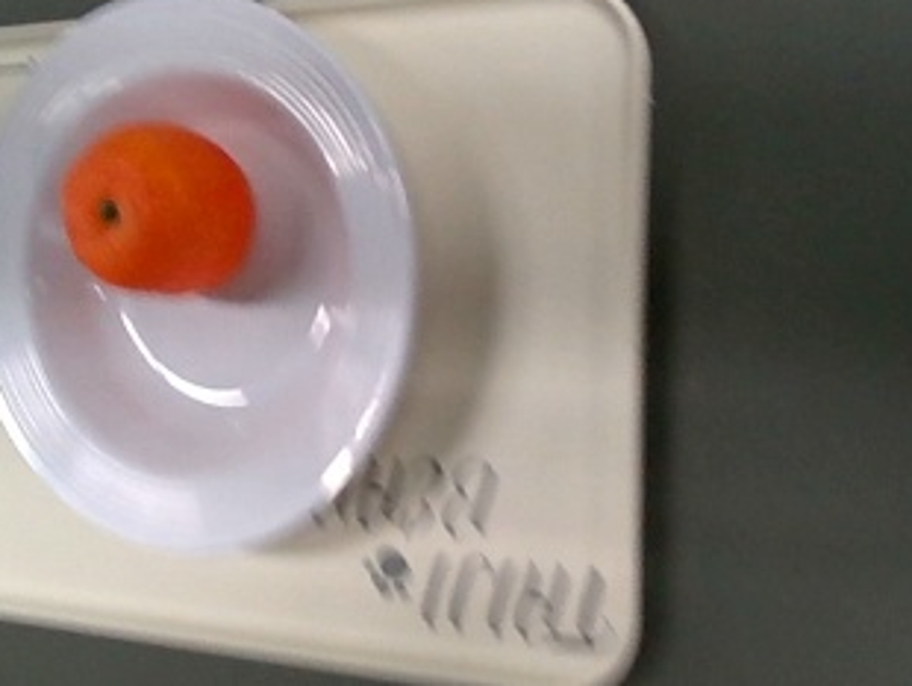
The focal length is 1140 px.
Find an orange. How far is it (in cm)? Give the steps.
Pixel: (157, 204)
Edges: (63, 207), (257, 207)
Apparent size = 257 - 63 = 194 px
True size ≈ 7.1 cm
Distance from the camera = focal length * true size / apparent size = 1140 * 7.1 / 194 = 41.7 cm
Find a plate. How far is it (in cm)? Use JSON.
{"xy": [210, 434], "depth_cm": 47.6}
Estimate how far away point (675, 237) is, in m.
0.414
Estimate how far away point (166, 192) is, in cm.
41.5
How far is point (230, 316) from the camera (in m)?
0.478
